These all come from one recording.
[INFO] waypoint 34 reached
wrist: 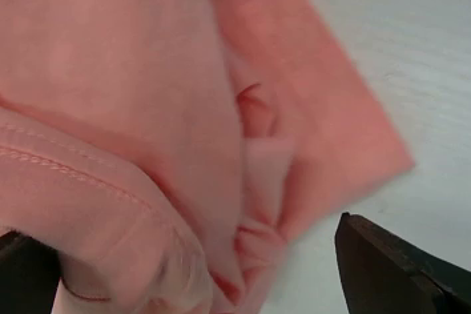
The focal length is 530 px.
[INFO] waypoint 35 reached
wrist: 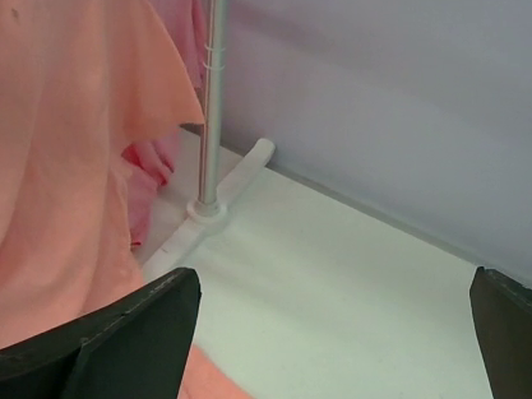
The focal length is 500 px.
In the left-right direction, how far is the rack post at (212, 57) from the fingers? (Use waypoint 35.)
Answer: Left: 5.1 inches
